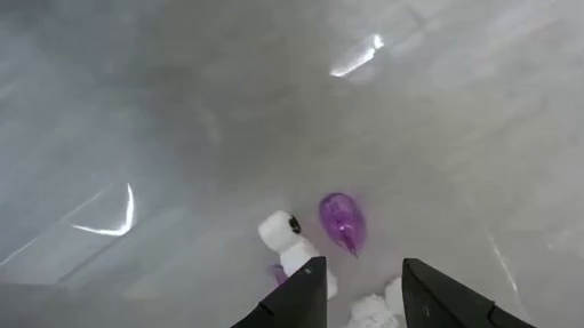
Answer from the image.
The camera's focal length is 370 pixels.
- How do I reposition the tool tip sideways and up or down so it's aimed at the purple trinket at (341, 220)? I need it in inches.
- 0.3 inches left and 0.2 inches up
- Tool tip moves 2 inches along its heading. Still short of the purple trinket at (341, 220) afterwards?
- no
